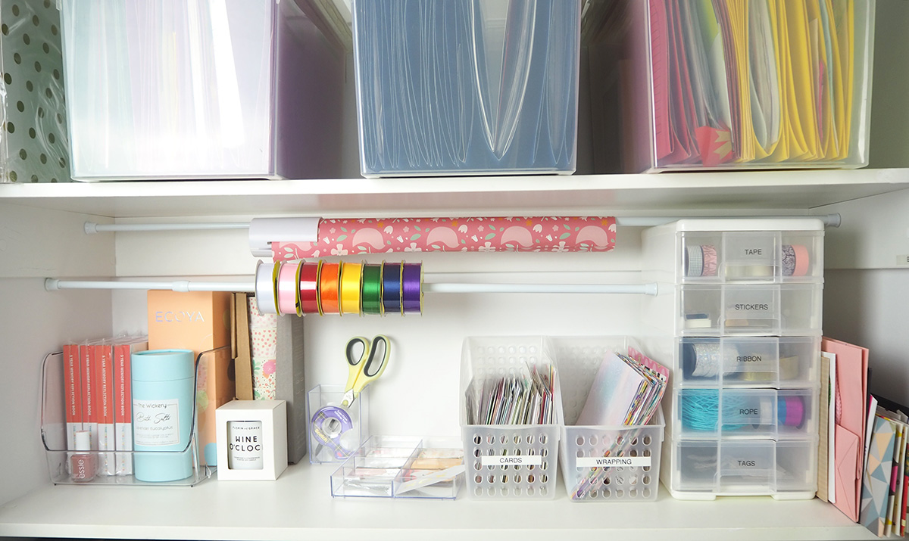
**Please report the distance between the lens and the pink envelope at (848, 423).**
Looks like 86.1 cm.

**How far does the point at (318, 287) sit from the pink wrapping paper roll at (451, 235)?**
I get 21.2 cm.

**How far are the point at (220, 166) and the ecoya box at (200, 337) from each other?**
Close to 31.7 cm.

